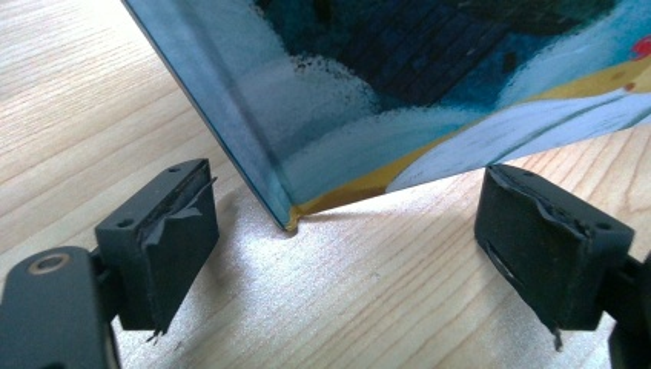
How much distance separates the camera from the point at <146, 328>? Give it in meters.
Approximately 0.064 m.
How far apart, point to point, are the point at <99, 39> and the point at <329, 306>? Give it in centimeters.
It's about 13.9 cm.
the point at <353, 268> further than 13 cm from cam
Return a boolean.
false
